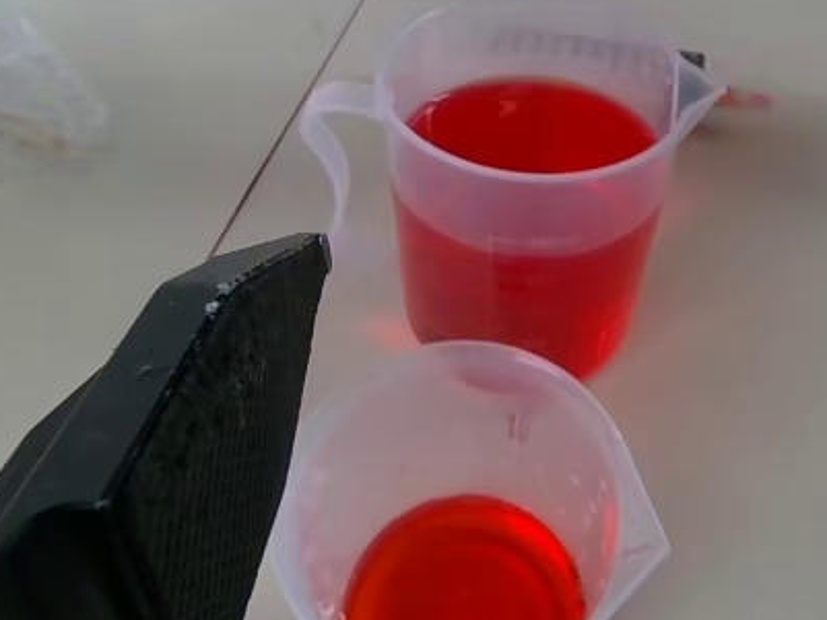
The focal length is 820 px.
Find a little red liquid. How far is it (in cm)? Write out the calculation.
Position in the image: (465, 592)
Edges: (347, 591), (580, 591)
Size in pixels = 580 - 347 = 233 px
Real size ≈ 6.1 cm
Distance from the camera = focal length * real size / size in pixels = 820 * 6.1 / 233 = 21.5 cm
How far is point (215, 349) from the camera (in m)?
0.069
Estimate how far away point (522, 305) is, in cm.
25.3
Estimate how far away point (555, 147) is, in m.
0.282
